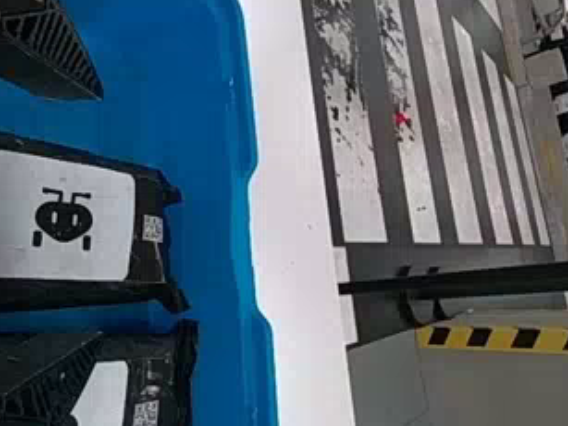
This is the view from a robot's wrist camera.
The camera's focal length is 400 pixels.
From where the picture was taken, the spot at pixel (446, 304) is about 2.47 m away.
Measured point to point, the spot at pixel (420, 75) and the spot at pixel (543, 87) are 3.52 m apart.
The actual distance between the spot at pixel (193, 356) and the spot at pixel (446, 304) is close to 2.51 m.
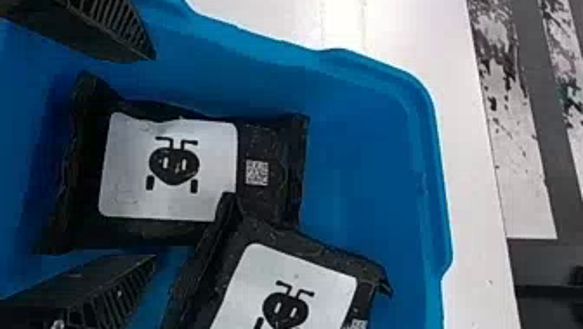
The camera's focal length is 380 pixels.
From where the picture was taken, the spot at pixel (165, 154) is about 0.19 m away.
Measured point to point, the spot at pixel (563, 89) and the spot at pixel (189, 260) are 2.63 m apart.
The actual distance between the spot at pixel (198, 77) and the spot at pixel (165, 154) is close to 0.05 m.
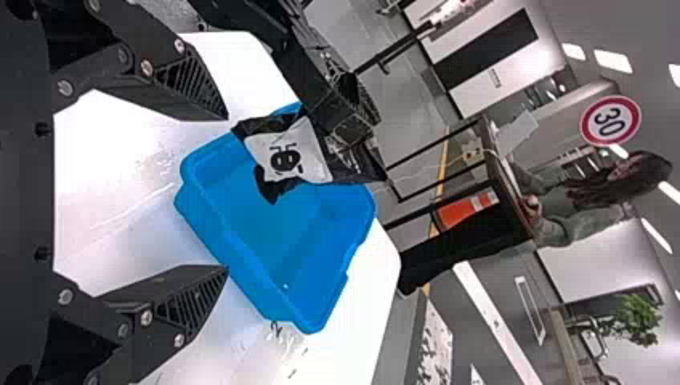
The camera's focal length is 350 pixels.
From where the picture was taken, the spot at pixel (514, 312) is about 4.37 m away.
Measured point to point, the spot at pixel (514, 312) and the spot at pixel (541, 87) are 3.57 m apart.
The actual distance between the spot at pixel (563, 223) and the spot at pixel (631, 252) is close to 5.54 m.
